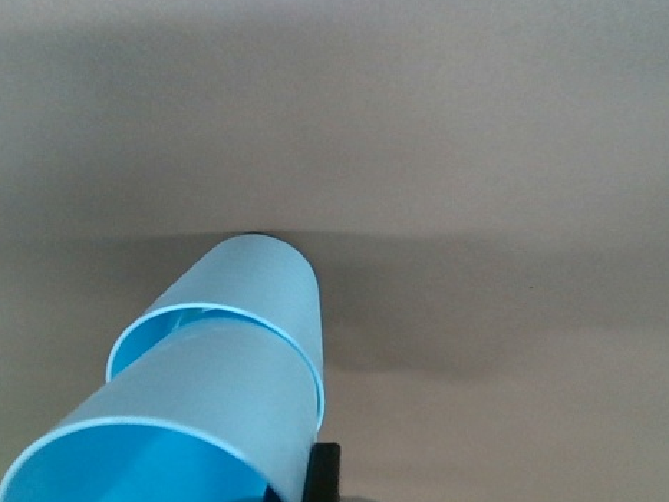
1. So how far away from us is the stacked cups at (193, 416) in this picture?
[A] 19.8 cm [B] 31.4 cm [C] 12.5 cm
C
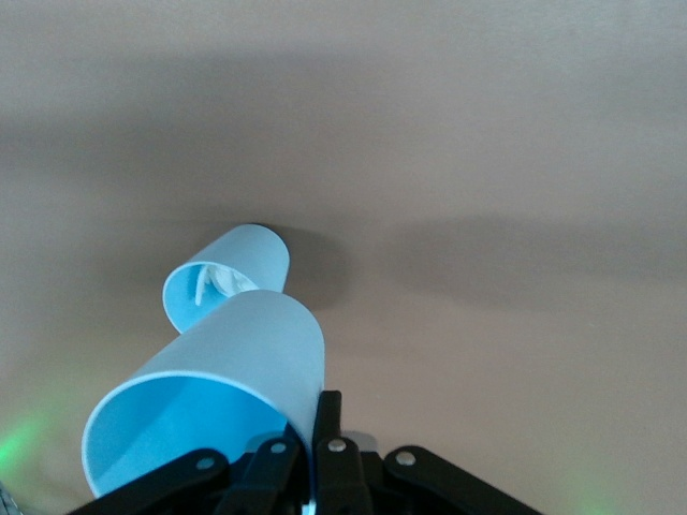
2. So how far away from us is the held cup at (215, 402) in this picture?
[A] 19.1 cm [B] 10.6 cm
A
